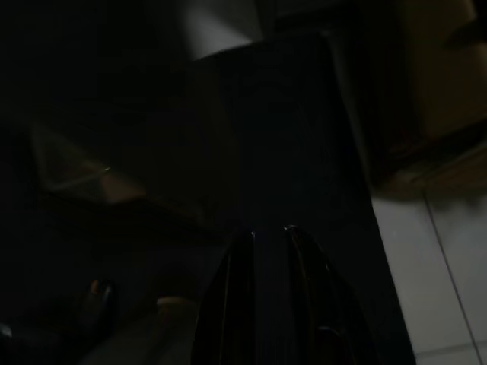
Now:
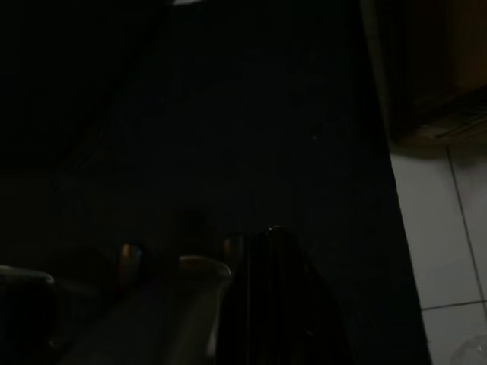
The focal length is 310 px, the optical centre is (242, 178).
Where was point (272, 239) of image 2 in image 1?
on the gripper
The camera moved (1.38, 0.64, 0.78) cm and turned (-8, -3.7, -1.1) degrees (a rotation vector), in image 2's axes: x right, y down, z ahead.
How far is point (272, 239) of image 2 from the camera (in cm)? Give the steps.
Same point in image 1: it moves with the camera, so can't triangulate
Depth by eye ≈ 8.8 cm
